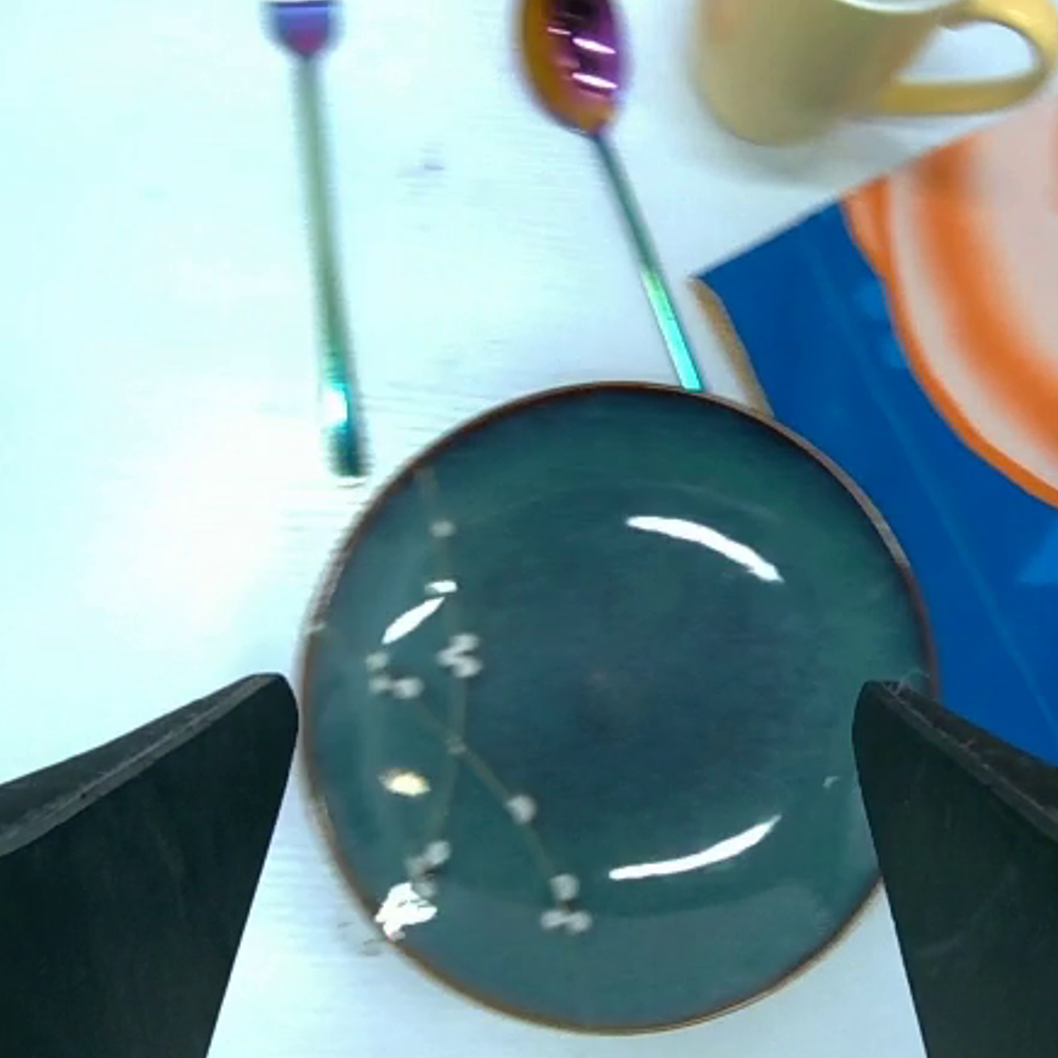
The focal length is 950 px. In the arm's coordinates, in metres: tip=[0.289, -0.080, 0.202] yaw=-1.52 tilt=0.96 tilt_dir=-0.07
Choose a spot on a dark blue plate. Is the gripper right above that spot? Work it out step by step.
Dark blue plate: at (605, 622)
Spot straight below the gripper: (505, 672)
Error right in the image ~ 0.035 m
Error up in the image ~ 0.017 m
Image right, in the arm's axes = (cos(yaw), sin(yaw)) = (cos(-1.52), sin(-1.52)) = (0.051, -0.999)
Image up, in the arm's axes = (-sin(yaw), cos(yaw)) = (0.999, 0.051)
Move = error right * image right + error up * image up = 0.035 * (0.051, -0.999) + 0.017 * (0.999, 0.051) = (0.019, -0.034) m
Target = tip + move = (0.289, -0.080) + (0.019, -0.034) = (0.308, -0.114) m
Length of the move = sqrt(0.019**2 + (-0.034)**2) = 0.039 m
Lined up (within 0.02 m)? 0.039 >= 0.02, so no
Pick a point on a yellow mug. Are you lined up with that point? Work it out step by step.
Yellow mug: at (789, 61)
Spot straight below the gripper: (505, 672)
Error right in the image ~ 0.081 m
Error up in the image ~ 0.188 m
Image right, in the arm's axes = (cos(yaw), sin(yaw)) = (cos(-1.52), sin(-1.52)) = (0.051, -0.999)
Image up, in the arm's axes = (-sin(yaw), cos(yaw)) = (0.999, 0.051)
Move = error right * image right + error up * image up = 0.081 * (0.051, -0.999) + 0.188 * (0.999, 0.051) = (0.192, -0.071) m
Target = tip + move = (0.289, -0.080) + (0.192, -0.071) = (0.481, -0.151) m
Length of the move = sqrt(0.192**2 + (-0.071)**2) = 0.205 m
Lined up (within 0.02 m)? 0.205 >= 0.02, so no
